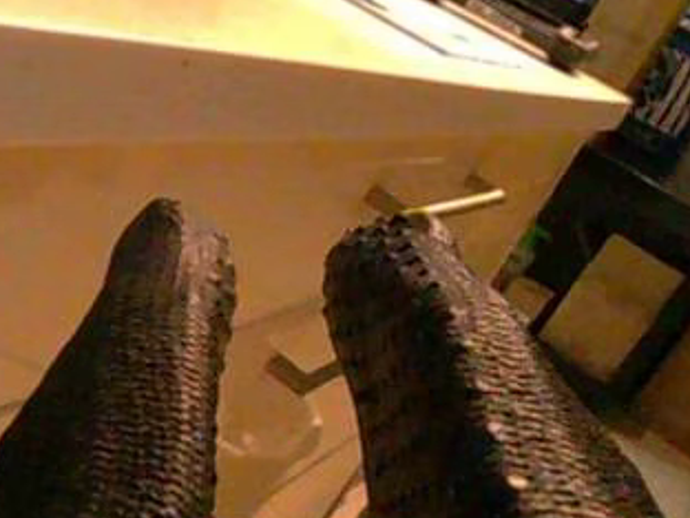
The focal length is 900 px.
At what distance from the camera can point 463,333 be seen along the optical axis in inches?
2.95

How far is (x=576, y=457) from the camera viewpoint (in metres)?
0.07

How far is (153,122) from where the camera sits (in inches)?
11.65

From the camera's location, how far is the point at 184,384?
7.0 centimetres

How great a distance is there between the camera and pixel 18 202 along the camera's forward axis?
0.29m

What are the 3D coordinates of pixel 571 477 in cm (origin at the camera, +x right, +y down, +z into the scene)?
(1.5, 1.5, 6.5)

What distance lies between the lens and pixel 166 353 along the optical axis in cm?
7.1

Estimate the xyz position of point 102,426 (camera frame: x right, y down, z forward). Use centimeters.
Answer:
(-1.8, 1.2, 6.3)

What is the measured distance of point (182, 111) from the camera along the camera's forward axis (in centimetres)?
30.6

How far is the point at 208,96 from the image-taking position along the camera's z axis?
0.32 meters

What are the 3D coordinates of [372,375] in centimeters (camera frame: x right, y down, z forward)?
(0.2, 1.1, 8.5)

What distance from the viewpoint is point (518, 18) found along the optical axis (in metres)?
0.98

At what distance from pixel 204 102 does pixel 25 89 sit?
8.9cm
